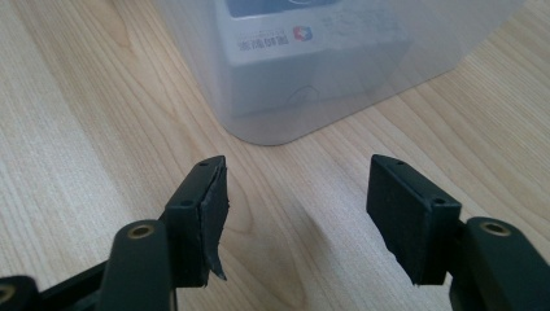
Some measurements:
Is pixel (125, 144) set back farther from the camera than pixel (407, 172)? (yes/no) Yes
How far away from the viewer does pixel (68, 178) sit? 119 mm
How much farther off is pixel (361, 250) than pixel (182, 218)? 58 mm
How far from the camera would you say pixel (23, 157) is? 120 mm
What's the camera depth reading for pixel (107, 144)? 128 mm
